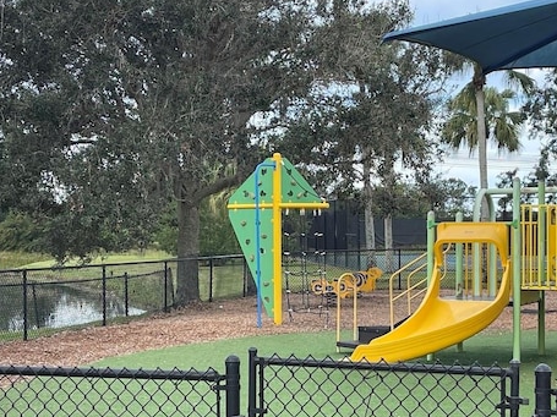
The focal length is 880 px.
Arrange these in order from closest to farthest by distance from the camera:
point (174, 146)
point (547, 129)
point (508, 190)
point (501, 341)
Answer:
point (508, 190)
point (501, 341)
point (174, 146)
point (547, 129)

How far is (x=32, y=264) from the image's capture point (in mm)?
38943

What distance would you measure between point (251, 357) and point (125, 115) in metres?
16.2

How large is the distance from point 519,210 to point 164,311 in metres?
10.0

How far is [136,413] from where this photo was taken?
24.8 feet

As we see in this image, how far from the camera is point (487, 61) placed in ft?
41.2

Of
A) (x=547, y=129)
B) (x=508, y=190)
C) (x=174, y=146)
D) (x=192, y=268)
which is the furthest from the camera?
(x=547, y=129)

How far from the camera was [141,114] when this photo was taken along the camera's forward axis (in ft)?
58.8

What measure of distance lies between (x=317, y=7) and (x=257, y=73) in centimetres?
201

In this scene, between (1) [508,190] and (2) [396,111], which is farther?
(2) [396,111]

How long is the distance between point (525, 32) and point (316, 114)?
8.18m

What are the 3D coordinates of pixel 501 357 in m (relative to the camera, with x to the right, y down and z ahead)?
(2.83, 1.90, 11.10)

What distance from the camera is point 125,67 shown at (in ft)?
60.3

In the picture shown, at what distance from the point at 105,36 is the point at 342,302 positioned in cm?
753

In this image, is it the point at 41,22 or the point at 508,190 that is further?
the point at 41,22

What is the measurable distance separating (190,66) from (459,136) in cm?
1332

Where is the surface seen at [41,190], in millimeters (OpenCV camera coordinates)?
(-4840, -371, 18096)

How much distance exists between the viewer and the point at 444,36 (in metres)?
10.8

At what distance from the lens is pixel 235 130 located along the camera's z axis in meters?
19.1

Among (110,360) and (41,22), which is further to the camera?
(41,22)

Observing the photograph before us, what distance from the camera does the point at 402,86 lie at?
1981 centimetres

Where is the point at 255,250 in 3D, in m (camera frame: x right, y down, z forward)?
(-0.38, 0.69, 14.54)

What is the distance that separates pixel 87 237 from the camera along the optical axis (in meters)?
18.8
